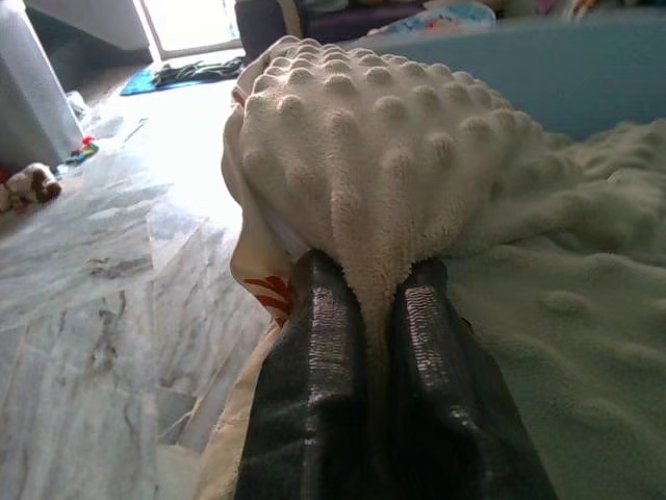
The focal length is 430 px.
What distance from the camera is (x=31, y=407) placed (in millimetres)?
867

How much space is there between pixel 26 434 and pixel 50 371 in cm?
14.0

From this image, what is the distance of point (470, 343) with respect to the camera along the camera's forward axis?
0.226ft

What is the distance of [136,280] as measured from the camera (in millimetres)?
1111

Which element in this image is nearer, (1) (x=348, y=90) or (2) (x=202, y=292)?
(1) (x=348, y=90)

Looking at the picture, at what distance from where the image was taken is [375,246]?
0.082 m

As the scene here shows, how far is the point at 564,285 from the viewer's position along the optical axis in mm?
107

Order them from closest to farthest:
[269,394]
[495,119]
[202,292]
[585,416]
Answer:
[269,394]
[585,416]
[495,119]
[202,292]

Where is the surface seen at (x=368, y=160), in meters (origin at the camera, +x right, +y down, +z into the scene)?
(0.007, -0.021, 0.096)

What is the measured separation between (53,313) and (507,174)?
3.983 ft

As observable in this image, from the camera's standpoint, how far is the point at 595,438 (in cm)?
8.1

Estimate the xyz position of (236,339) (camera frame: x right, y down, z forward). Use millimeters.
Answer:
(-222, 189, 937)

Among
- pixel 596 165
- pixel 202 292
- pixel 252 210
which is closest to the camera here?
pixel 252 210

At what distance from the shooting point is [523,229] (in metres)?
0.114

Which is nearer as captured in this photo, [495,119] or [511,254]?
[511,254]

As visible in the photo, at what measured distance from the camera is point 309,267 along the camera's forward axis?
0.088m

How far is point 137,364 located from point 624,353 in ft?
3.233

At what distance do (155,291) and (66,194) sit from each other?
2.318 feet

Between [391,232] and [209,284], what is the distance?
3.415ft

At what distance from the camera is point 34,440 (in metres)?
0.817

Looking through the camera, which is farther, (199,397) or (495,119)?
(199,397)

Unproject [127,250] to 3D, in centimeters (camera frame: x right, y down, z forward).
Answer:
(-59.8, -0.8, 120.9)

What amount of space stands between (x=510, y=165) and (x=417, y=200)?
4.9cm
